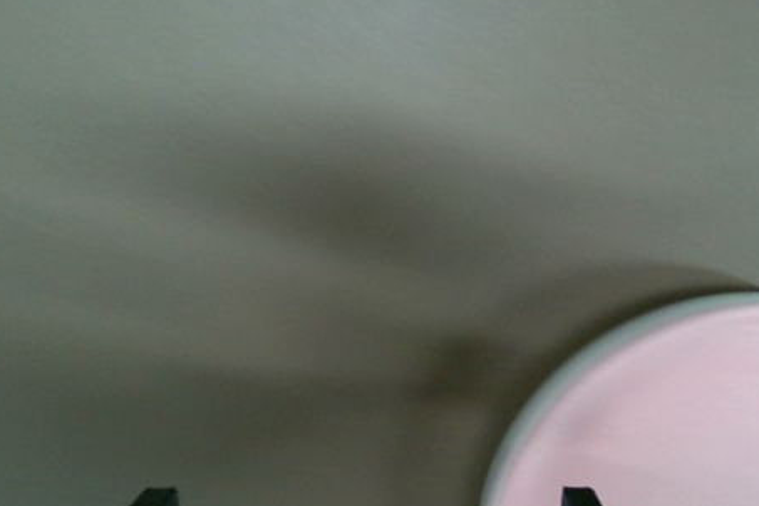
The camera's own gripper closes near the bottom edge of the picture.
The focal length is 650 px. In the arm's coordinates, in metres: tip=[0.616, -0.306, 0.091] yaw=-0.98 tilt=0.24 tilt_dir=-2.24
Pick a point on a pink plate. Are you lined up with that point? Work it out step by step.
Pink plate: pixel (741, 485)
Spot straight below the gripper: (366, 342)
Gap right in the picture: about 0.153 m
Gap up in the picture: about -0.068 m
Picture right, in the arm's axes = (cos(yaw), sin(yaw)) = (cos(-0.98), sin(-0.98)) = (0.557, -0.830)
Picture up, in the arm's axes = (-sin(yaw), cos(yaw)) = (0.830, 0.557)
Move = gap right * picture right + gap up * picture up = 0.153 * (0.557, -0.830) + (-0.068) * (0.830, 0.557) = (0.029, -0.165) m
Goal = tip + move = (0.616, -0.306) + (0.029, -0.165) = (0.645, -0.471) m
Distance to move = sqrt(0.029^2 + (-0.165)^2) = 0.168 m
Lined up (within 0.02 m)? 0.168 >= 0.02, so no
